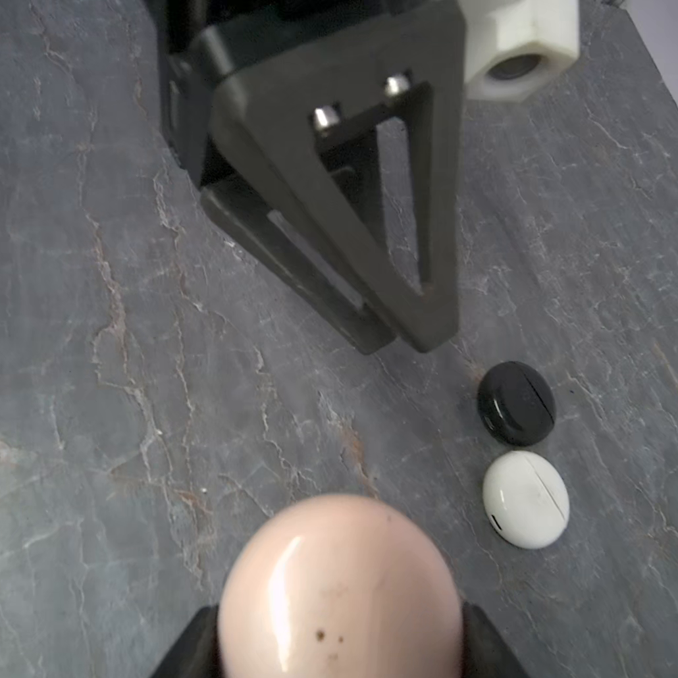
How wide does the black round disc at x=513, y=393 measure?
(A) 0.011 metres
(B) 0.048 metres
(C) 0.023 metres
B
